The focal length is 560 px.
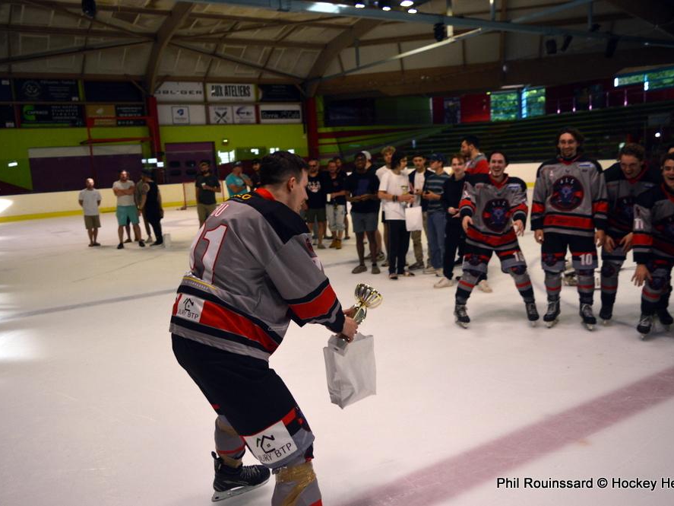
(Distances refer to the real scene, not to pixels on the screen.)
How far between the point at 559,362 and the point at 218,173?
20347mm

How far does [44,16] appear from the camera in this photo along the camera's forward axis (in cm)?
1684

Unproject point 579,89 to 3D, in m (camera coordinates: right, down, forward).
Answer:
(10.41, -7.02, 23.86)

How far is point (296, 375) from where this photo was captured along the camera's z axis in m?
3.69

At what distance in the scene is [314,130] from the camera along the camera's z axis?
24.6m

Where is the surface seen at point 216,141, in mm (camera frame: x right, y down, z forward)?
(-4863, -4524, 22570)

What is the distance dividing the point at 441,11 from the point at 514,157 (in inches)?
224

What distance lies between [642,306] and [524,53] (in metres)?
18.5

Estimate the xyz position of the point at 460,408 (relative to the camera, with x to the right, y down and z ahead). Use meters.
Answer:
(0.68, 0.85, 3.06)

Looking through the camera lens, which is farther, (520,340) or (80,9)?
(80,9)

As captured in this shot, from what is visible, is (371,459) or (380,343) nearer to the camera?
(371,459)

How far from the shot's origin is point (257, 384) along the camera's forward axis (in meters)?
1.78

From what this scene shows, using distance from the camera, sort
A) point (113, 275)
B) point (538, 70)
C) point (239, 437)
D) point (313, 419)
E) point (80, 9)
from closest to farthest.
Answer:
point (239, 437) → point (313, 419) → point (113, 275) → point (80, 9) → point (538, 70)

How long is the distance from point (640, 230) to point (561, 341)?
95cm

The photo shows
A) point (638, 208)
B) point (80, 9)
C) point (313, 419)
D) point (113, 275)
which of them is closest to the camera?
point (313, 419)

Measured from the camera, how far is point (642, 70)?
21912mm

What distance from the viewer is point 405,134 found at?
2580cm

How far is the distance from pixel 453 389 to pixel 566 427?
0.71 m

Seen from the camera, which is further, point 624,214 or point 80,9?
point 80,9

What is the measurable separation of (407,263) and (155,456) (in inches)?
202

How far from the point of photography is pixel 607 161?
15.7m

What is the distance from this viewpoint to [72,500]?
2.37m

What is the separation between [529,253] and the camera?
750 centimetres
